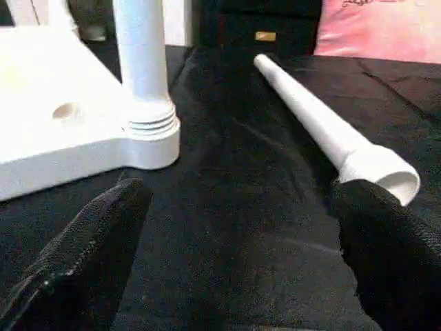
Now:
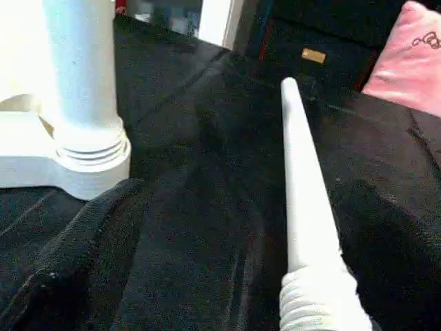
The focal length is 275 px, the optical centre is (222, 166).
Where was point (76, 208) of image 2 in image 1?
[152, 176]
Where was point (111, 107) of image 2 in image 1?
[165, 82]
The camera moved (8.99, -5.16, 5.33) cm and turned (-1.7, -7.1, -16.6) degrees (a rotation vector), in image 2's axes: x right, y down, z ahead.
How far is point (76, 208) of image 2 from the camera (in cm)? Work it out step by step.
In image 1: (152, 176)
Lens distortion: small
Corrected for the turn = (152, 176) rotated by (1.7, 7.1, 16.6) degrees = (188, 153)
Parallax in x = 188 - 76 = 112 px
Pixels from centre = 188 - 222 = -34 px
Depth = (focal length × move right - pixels from centre × move ahead) / parallax = (275 × 8.99 - (-34) × 5.33) / 112 = (2472.25 - (-181.22)) / 112 = 2653.47 / 112 = 23.7 cm
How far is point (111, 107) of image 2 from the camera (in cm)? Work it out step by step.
In image 1: (165, 82)
Lens distortion: small
Corrected for the turn = (165, 82) rotated by (1.7, 7.1, 16.6) degrees = (226, 66)
Parallax in x = 226 - 111 = 115 px
Pixels from centre = 226 - 222 = 4 px
Depth = (focal length × move right - pixels from centre × move ahead) / parallax = (275 × 8.99 - 4 × 5.33) / 115 = (2472.25 - 21.32) / 115 = 2450.93 / 115 = 21.3 cm
